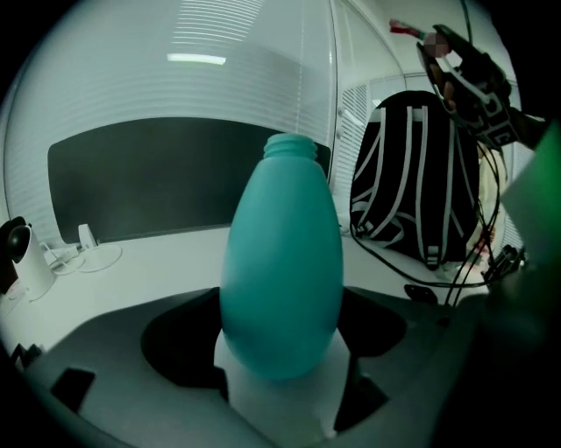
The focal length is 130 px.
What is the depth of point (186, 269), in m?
0.17
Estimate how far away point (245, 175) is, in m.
0.30
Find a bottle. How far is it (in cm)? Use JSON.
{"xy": [281, 288], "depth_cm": 5.5}
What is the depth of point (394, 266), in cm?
22.1
